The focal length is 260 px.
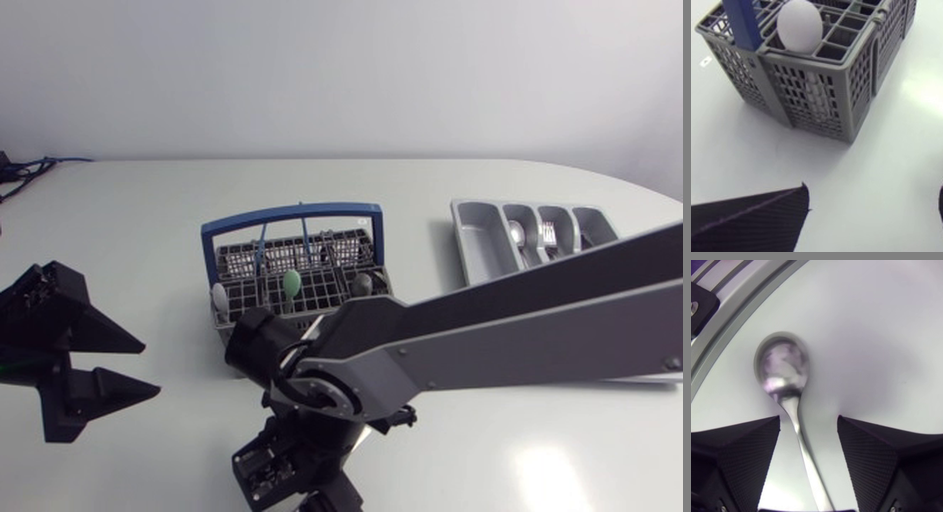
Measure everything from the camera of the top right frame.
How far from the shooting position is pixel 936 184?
22.4cm

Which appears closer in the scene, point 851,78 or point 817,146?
point 851,78

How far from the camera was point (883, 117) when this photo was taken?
0.872ft

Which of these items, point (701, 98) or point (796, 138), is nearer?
point (796, 138)

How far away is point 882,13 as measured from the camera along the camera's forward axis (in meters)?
0.17

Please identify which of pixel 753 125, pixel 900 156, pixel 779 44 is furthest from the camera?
pixel 753 125

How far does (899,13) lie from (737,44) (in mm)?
162

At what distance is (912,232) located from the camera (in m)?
0.21

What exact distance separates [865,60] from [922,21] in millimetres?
195

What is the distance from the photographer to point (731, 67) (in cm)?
23.7

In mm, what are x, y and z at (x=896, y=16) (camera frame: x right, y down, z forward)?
(73, -106, 230)

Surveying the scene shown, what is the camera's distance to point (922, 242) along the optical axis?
20.2cm

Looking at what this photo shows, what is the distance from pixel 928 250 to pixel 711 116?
27.7cm

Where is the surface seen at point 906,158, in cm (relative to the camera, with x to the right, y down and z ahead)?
(8.5, 3.2, 24.1)

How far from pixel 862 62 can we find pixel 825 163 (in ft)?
0.35

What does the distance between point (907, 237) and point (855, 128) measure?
11.1cm

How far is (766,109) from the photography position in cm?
28.0

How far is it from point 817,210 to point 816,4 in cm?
17.6

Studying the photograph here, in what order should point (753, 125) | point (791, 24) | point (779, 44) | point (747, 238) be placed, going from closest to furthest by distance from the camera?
point (747, 238), point (791, 24), point (779, 44), point (753, 125)

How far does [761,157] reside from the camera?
0.27 meters

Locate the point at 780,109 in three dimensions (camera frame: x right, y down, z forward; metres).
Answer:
(-0.033, -0.015, 0.240)

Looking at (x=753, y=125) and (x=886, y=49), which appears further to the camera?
(x=753, y=125)

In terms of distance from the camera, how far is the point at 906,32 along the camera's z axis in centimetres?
30.7
